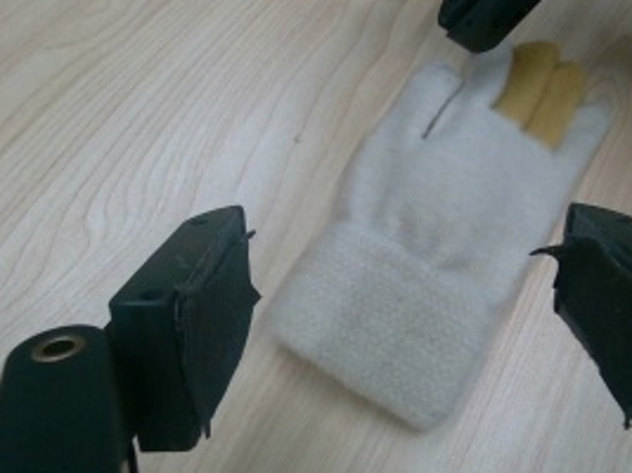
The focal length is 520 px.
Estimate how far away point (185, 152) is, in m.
0.223
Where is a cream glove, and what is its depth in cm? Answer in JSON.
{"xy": [398, 294], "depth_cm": 19.2}
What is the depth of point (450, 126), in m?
0.233
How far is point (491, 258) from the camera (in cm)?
20.9
